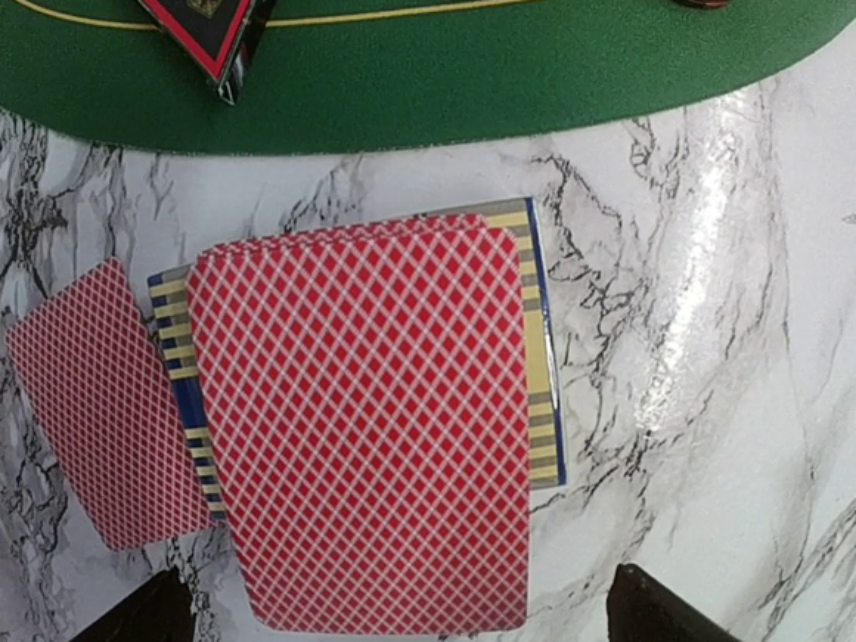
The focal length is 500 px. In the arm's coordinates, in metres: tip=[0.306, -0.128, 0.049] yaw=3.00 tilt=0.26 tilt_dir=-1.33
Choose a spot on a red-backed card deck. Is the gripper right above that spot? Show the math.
Red-backed card deck: pixel (93, 378)
Where the gripper would land: (400, 586)
Error right in the image ≈ -0.099 m
Error up in the image ≈ 0.035 m
Image right, in the arm's axes = (cos(yaw), sin(yaw)) = (cos(3.00), sin(3.00)) = (-0.990, 0.141)
Image up, in the arm's axes = (-sin(yaw), cos(yaw)) = (-0.141, -0.990)
Move = error right × image right + error up × image up = -0.099 × (-0.990, 0.141) + 0.035 × (-0.141, -0.990) = (0.093, -0.049) m
New position = tip + move = (0.306, -0.128) + (0.093, -0.049) = (0.399, -0.177) m
Length of the move = √(0.093² + (-0.049)²) = 0.105 m
Lined up (within 0.02 m)? 0.105 ≥ 0.02, so no
